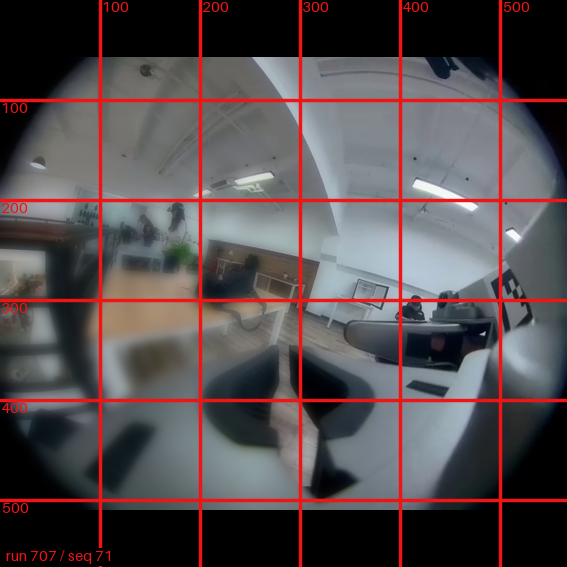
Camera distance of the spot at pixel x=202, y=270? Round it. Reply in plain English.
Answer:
In this image, the depth of the spot at pixel x=202, y=270 is roughly 4.7 m.
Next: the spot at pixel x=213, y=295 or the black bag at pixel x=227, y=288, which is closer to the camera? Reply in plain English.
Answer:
Measured from the camera, the closer of the spot at pixel x=213, y=295 and the black bag at pixel x=227, y=288 is the spot at pixel x=213, y=295.
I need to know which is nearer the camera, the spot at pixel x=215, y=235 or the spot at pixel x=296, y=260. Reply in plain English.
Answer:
Between the spot at pixel x=296, y=260 and the spot at pixel x=215, y=235, the nearer to the camera turns out to be the spot at pixel x=296, y=260.
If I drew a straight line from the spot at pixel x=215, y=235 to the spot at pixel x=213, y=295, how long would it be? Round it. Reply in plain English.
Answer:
The spot at pixel x=213, y=295 lies at a distance from the spot at pixel x=215, y=235 of about 5.5 m.
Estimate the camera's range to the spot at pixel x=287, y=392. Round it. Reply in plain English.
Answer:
Judging by eye, the spot at pixel x=287, y=392 is 1.0 m from the camera.
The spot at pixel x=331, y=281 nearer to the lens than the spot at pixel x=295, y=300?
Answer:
yes
